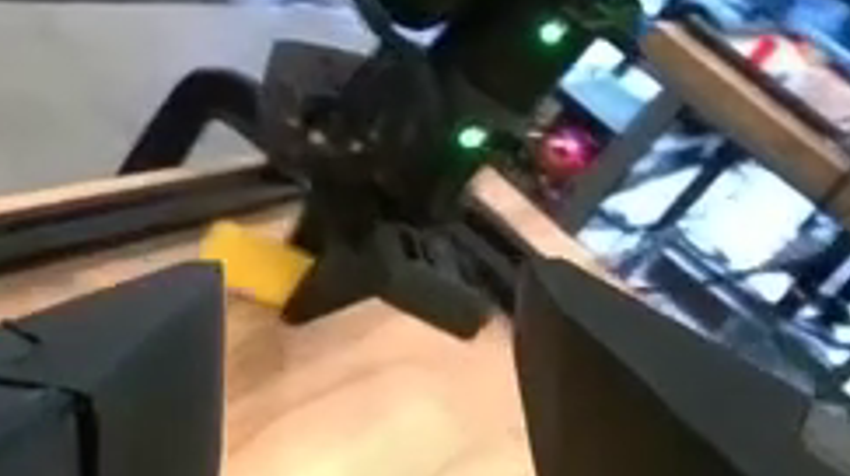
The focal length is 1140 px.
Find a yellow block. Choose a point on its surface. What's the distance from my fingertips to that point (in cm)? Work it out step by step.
Where the fingertips would meet: pixel (372, 315), depth ≈ 11.0 cm
Yellow block: pixel (260, 260), depth ≈ 57.6 cm
Ahead = object depth - fingertip depth = 57.6 - 11.0 = 46.6 cm
Right of the fingertips ≈ -1.3 cm
Down from the fingertips ≈ 5.4 cm
Straight-line distance = √(ahead² + right² + down²) = √(46.6² + (-1.3)² + 5.4²) = 46.9 cm
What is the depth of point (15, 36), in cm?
256.4
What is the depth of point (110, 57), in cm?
272.8
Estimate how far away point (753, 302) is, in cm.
308.1
